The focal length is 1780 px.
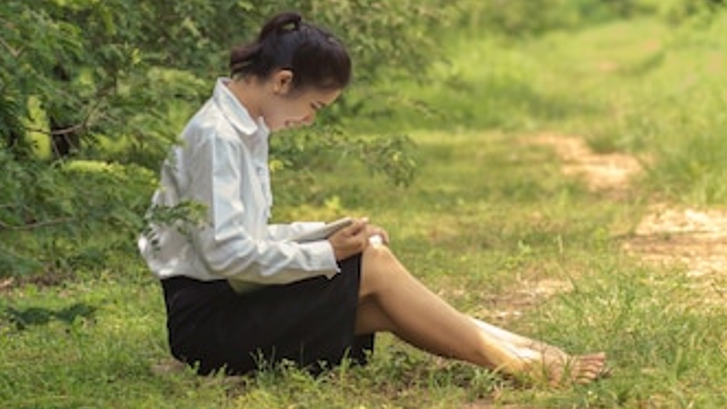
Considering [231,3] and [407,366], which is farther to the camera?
[231,3]

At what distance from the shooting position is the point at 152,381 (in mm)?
5895

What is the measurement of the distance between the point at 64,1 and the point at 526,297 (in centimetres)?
384

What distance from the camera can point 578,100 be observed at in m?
19.7

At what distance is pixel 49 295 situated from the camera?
25.7 feet

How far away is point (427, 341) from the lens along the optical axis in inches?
233

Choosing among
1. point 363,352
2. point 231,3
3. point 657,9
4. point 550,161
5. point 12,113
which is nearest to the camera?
point 12,113

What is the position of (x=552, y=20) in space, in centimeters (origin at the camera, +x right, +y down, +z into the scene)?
(379, -368, 3563)

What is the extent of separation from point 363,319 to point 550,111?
12.6 metres

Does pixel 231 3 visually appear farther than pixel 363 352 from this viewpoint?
Yes

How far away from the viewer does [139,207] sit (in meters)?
6.68

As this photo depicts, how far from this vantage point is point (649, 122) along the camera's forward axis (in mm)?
14580

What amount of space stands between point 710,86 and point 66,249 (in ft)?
32.5

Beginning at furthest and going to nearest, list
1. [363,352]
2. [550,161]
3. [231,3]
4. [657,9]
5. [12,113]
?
[657,9] > [550,161] > [231,3] > [363,352] > [12,113]

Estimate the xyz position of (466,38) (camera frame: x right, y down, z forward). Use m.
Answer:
(1.46, -2.35, 25.22)

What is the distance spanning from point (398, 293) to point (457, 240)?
12.3ft

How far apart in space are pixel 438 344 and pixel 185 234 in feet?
3.31

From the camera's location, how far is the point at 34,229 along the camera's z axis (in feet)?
16.1

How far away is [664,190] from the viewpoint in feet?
37.3

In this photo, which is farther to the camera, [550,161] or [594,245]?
[550,161]

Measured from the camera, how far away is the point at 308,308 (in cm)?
582

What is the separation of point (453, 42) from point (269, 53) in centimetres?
1730

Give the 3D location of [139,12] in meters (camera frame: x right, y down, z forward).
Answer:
(-0.95, -0.81, 7.54)
